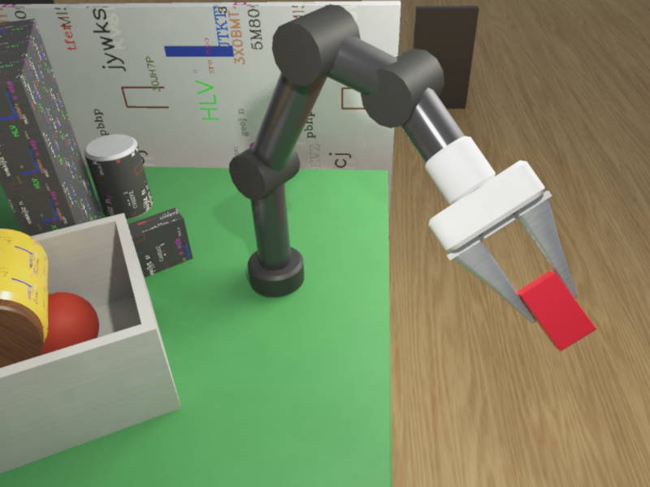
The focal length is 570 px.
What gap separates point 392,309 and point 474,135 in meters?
1.247

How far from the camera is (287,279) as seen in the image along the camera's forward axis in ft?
2.277

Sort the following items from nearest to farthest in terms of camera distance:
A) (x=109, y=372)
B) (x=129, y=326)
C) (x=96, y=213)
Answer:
(x=109, y=372)
(x=129, y=326)
(x=96, y=213)

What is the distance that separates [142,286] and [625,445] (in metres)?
1.353

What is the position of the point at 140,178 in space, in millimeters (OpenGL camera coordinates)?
(-271, 96, -829)

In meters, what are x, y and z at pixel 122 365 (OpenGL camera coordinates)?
(-0.187, -0.113, -0.521)

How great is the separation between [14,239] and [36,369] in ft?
0.522

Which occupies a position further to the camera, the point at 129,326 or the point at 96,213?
the point at 96,213

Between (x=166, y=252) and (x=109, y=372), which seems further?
(x=166, y=252)

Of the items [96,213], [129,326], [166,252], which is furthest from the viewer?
[96,213]

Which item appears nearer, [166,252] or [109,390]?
[109,390]

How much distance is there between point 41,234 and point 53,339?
0.123 meters

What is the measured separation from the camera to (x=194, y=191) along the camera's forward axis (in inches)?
35.72

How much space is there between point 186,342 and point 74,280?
0.504 ft

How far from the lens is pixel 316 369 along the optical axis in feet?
2.036

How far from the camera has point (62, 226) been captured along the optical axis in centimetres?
64.5

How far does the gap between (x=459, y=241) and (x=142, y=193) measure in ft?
1.742

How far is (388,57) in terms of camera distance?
49.6cm

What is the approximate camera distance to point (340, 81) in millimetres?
502

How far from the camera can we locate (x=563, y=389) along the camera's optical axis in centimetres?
155.5

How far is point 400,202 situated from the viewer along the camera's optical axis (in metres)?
2.281

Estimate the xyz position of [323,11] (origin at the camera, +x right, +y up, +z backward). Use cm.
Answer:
(-0.1, 19.9, -48.4)

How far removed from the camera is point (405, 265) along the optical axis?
1981 mm
